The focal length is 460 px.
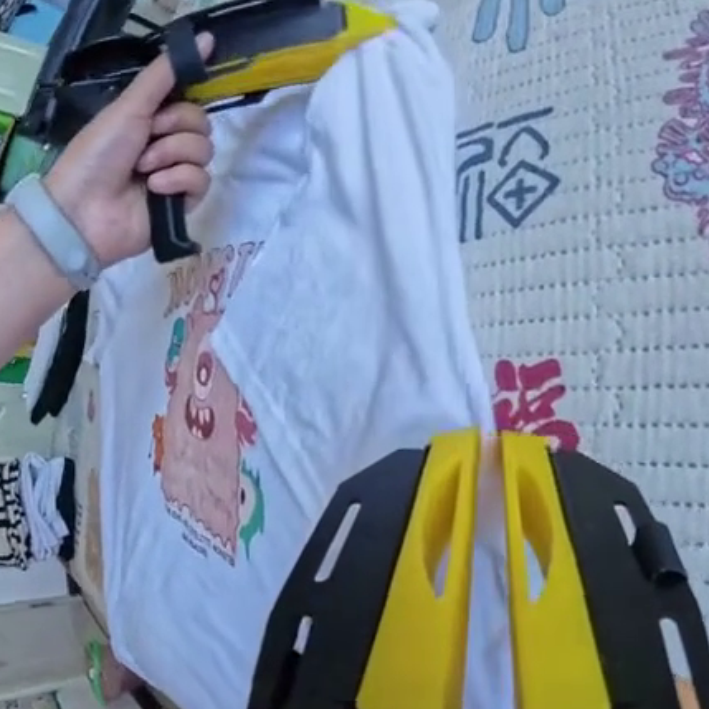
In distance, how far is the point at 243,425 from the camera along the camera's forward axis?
403 millimetres

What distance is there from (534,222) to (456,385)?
0.321ft

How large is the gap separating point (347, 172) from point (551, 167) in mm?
157

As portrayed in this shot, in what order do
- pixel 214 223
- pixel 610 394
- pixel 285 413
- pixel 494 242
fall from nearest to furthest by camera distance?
pixel 610 394, pixel 494 242, pixel 285 413, pixel 214 223

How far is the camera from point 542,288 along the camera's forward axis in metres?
0.224

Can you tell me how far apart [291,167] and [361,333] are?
7.41 inches

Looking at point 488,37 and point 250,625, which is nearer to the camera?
point 488,37

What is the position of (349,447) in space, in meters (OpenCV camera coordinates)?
(-0.005, 0.059, 0.302)

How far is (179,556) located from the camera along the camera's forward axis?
49.4 cm

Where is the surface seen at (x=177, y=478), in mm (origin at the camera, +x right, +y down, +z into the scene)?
(-202, 127, 502)

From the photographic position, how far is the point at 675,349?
0.170 metres

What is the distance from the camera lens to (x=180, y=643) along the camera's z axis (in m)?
0.496

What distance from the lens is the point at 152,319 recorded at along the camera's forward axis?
61.1 centimetres

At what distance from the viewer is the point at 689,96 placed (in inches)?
7.12

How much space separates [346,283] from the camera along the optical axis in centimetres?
32.9

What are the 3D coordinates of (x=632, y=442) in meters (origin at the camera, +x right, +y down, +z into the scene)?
(0.122, 0.036, 0.177)

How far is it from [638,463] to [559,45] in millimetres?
257

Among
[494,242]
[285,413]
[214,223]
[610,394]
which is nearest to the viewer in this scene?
[610,394]

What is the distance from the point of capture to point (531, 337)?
0.223m

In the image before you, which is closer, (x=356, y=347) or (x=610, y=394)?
(x=610, y=394)

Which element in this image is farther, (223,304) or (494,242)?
(223,304)

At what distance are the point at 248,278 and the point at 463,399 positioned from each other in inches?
10.22

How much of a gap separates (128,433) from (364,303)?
1.610 ft
